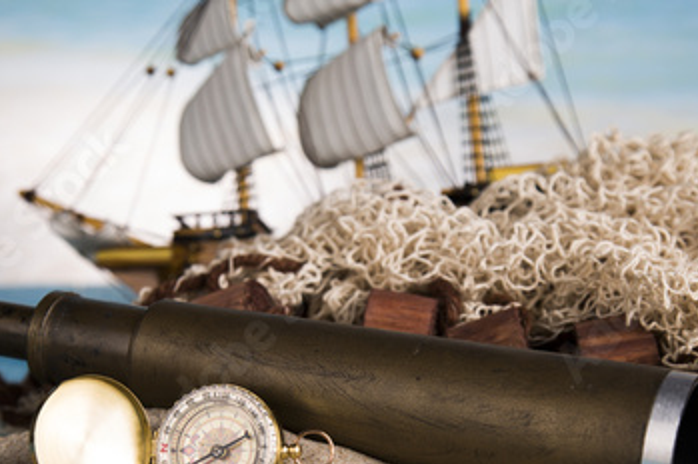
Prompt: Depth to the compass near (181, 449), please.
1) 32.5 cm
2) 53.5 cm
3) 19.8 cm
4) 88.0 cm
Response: 2)

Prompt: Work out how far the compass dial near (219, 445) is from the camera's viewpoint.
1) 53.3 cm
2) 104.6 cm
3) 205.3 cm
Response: 1)

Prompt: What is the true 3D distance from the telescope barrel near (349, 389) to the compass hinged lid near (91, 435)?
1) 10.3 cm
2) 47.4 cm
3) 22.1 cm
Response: 1)

